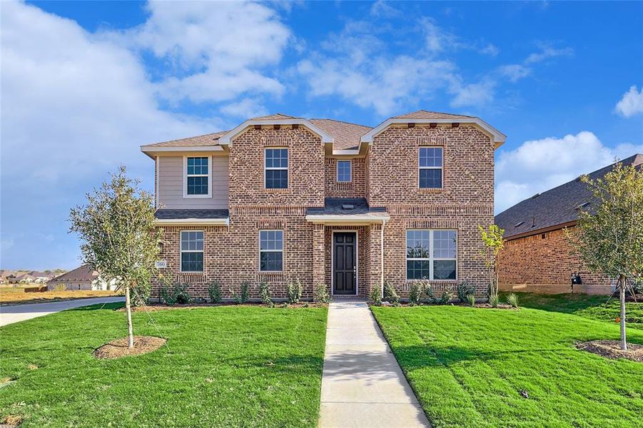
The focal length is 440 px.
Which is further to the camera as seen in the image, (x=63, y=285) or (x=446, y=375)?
(x=63, y=285)

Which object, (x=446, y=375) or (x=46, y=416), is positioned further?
(x=446, y=375)

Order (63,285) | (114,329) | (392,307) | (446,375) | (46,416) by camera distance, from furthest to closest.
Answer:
(63,285)
(392,307)
(114,329)
(446,375)
(46,416)

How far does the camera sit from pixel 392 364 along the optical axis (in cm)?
780

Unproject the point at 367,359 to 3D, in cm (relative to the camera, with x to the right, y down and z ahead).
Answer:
(86, 269, 812)

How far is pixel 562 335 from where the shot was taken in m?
9.62

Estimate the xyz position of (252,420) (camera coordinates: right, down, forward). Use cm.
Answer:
(-84, 252, 537)

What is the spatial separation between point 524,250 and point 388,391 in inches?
671

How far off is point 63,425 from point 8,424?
0.78 metres

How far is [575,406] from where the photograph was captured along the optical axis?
586 cm

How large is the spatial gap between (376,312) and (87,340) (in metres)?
7.14

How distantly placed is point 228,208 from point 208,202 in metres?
1.00

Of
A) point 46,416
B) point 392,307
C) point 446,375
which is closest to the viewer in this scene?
point 46,416

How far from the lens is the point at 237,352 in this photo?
809 centimetres

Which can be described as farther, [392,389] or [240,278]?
[240,278]

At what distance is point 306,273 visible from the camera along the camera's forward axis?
15094 millimetres

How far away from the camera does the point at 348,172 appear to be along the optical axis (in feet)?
55.3

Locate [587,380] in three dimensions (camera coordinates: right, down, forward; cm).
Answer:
(412, 258, 683)

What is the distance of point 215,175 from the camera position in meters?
16.3

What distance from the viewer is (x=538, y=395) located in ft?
20.3

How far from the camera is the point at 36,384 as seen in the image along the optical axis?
6.76 m

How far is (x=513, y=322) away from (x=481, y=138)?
7.05 m

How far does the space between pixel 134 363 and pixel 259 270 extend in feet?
25.5
